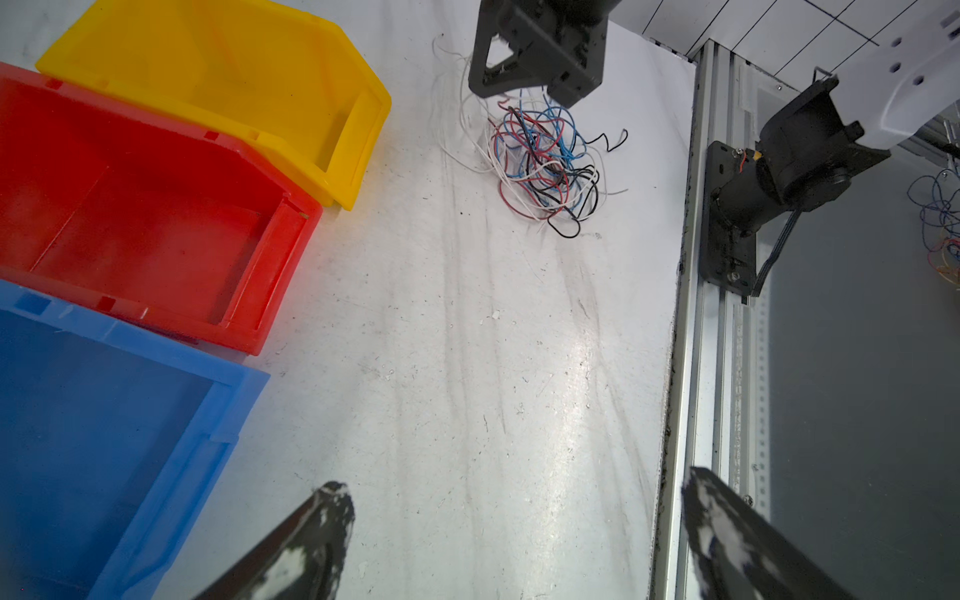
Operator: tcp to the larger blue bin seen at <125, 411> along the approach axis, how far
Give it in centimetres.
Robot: Roughly 10.7 centimetres
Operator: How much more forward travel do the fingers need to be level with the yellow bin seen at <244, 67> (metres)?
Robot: Roughly 0.295 metres
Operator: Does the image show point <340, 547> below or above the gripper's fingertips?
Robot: Below
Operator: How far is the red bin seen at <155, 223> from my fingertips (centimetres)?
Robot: Roughly 32.8 centimetres
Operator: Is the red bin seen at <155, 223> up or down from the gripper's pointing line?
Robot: Up
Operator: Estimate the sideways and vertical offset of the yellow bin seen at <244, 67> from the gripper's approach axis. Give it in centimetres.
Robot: Left: 22.5 centimetres; up: 12.7 centimetres
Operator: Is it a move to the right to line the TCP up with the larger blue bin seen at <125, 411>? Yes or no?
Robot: No
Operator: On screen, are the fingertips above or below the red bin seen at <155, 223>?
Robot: Below
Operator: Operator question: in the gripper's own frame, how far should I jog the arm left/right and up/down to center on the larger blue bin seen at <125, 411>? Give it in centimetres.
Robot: Left: 24.7 centimetres; down: 7.4 centimetres
